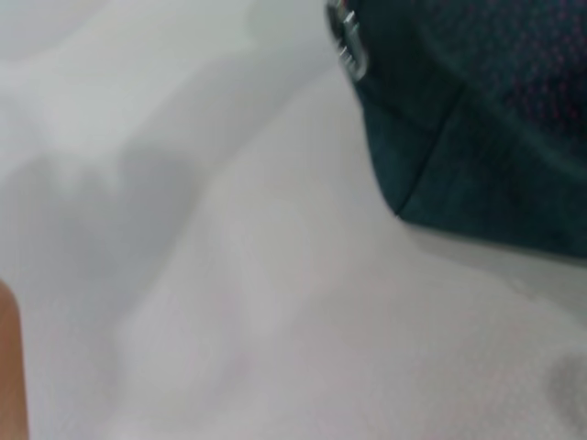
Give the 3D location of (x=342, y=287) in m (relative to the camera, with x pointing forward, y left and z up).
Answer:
(0.272, -0.021, -0.032)

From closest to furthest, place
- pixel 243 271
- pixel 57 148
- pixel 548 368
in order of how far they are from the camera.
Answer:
1. pixel 548 368
2. pixel 243 271
3. pixel 57 148

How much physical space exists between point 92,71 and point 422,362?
292 millimetres

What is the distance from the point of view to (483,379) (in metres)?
0.241

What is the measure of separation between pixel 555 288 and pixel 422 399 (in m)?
0.079

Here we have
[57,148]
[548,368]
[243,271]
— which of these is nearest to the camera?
[548,368]

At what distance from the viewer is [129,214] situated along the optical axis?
0.320 meters

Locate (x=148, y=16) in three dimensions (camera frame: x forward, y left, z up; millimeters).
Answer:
(401, 109, 148)

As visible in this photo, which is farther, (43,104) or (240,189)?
(43,104)

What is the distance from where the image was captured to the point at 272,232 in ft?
0.972

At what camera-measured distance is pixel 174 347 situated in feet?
0.905

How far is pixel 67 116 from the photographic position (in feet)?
1.210

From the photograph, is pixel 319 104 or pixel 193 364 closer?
pixel 193 364

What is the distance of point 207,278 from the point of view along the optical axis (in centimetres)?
29.1

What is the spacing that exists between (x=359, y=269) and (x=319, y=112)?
0.104 meters

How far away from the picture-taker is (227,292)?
285mm

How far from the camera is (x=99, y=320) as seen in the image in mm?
292

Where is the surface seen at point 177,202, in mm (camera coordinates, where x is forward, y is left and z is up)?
(318, 70, 12)

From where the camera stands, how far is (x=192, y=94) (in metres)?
0.354

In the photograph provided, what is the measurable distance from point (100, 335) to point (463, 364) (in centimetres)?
18.0

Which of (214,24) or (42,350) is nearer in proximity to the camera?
(42,350)

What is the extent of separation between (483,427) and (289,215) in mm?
138

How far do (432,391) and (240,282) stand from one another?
4.22 inches
